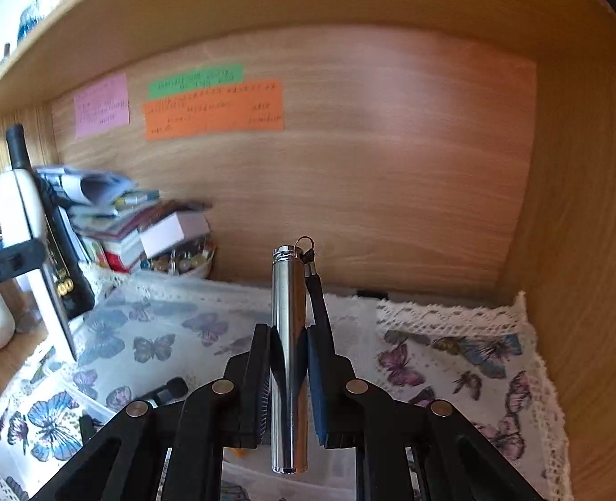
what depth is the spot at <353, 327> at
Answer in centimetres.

30.1 cm

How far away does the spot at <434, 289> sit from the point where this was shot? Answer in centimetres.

37.0 cm

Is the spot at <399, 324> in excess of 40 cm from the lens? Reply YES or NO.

NO

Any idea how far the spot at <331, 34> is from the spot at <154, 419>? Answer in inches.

13.6 in

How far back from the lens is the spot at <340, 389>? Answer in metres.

0.073 m

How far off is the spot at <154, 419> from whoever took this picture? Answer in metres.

0.058 m

